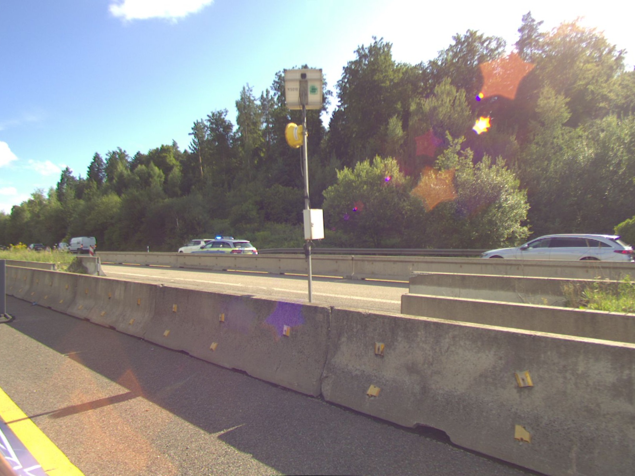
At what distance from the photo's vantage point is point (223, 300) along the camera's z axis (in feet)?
31.6

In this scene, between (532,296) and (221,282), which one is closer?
(532,296)

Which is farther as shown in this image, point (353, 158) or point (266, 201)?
point (353, 158)

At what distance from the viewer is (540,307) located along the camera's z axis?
17.5 ft

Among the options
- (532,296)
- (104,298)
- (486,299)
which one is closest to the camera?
(532,296)

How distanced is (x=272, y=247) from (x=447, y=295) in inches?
521

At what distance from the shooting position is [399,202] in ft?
96.9

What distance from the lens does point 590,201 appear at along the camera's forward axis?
3373 cm

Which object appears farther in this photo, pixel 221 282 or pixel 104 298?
pixel 221 282

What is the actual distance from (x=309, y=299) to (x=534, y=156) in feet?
133

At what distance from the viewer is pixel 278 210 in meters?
52.4

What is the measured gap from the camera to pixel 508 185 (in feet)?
80.0

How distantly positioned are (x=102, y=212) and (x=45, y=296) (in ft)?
213

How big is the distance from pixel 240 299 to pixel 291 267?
248 inches

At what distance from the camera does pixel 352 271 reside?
45.1 feet

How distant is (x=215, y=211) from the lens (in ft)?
226

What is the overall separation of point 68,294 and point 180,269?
1292 cm

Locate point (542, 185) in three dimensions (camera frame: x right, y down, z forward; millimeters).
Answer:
(20212, -4602, 35789)

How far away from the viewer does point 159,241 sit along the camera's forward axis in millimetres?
54369

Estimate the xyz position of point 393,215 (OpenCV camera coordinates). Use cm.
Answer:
(564, -164, 2926)

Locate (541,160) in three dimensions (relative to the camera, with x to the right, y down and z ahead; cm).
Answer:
(2246, -760, 3998)

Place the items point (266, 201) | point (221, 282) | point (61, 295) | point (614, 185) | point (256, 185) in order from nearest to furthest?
point (61, 295), point (221, 282), point (614, 185), point (266, 201), point (256, 185)

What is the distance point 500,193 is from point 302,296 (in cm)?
1977
